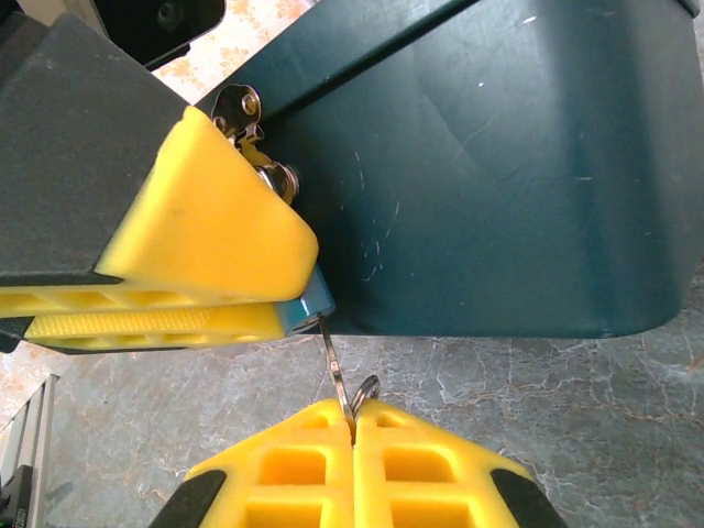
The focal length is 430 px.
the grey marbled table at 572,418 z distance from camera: 137 mm
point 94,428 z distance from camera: 387 mm
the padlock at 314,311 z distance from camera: 95 mm
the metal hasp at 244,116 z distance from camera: 105 mm
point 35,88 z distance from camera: 69 mm
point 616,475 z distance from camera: 120 mm
